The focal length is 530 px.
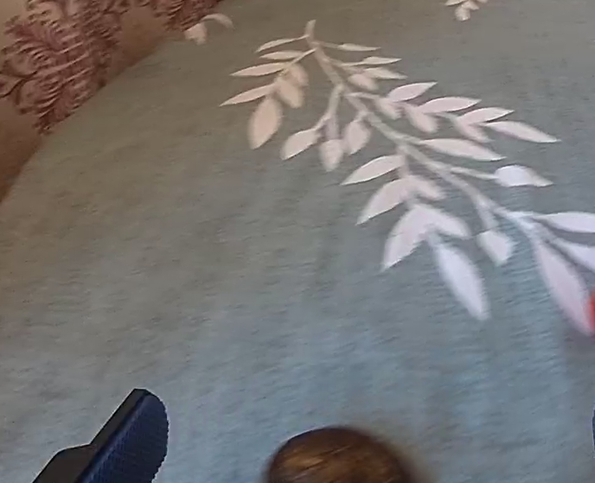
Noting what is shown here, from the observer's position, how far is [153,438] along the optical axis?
0.11 metres

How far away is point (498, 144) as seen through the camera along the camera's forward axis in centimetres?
28.9

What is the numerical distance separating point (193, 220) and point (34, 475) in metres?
0.14

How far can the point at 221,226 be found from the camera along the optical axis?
10.00 inches

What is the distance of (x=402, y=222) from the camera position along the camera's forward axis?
0.807ft

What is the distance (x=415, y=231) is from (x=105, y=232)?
148 mm

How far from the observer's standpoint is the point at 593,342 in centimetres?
17.5

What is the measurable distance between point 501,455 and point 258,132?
0.760ft

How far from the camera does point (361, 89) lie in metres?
0.35

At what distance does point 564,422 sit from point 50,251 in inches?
8.98

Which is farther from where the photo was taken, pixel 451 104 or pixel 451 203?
pixel 451 104

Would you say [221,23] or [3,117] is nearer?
[3,117]

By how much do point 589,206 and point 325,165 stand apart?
0.14 metres

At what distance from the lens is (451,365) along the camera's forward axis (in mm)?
178

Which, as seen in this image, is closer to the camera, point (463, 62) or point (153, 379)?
point (153, 379)

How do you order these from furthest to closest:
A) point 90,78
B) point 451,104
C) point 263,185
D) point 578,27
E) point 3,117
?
point 578,27
point 90,78
point 3,117
point 451,104
point 263,185

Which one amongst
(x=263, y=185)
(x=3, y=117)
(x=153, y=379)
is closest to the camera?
(x=153, y=379)

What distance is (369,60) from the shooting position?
0.39 metres

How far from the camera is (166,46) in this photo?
0.45 metres

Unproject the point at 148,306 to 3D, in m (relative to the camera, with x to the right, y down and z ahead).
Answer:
(-0.062, 0.026, 0.213)

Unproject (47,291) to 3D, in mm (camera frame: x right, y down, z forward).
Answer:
(-112, 22, 218)

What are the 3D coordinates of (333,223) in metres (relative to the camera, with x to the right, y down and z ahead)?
(0.017, -0.009, 0.250)

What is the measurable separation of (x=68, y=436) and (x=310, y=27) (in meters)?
0.41
